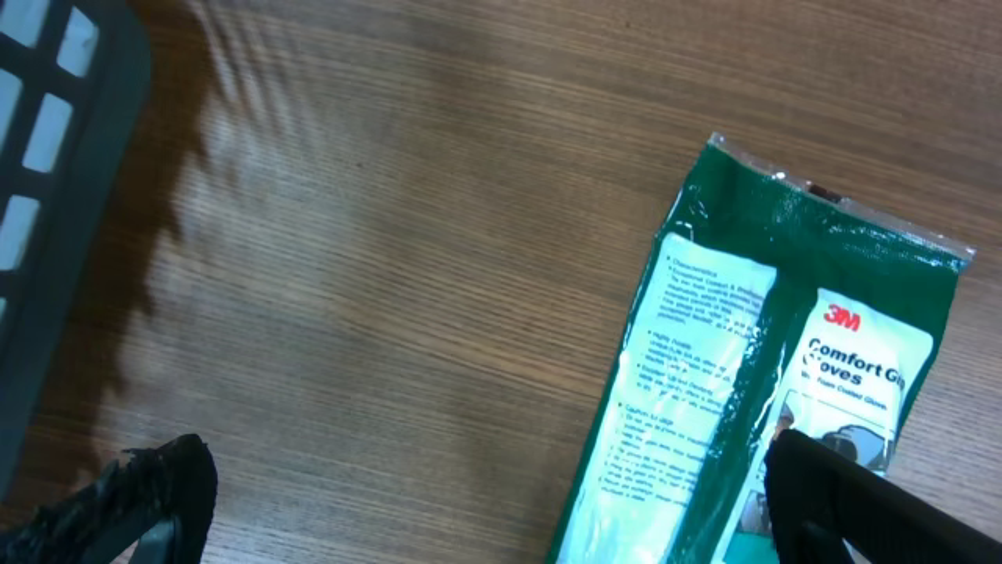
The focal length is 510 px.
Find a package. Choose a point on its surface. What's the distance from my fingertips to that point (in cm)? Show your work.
Where the fingertips would meet: pixel (496, 463), depth ≈ 9.5 cm
Package: pixel (791, 307), depth ≈ 22.1 cm
Ahead = object depth - fingertip depth = 22.1 - 9.5 = 12.6 cm
Right of the fingertips ≈ 12.7 cm
Down from the fingertips ≈ -2.3 cm
Total distance = sqrt(ahead^2 + right^2 + down^2) = sqrt(12.6^2 + 12.7^2 + (-2.3)^2) = 18.0 cm
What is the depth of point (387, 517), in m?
0.226
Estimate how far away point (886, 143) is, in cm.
23.9
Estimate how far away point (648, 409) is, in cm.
21.7
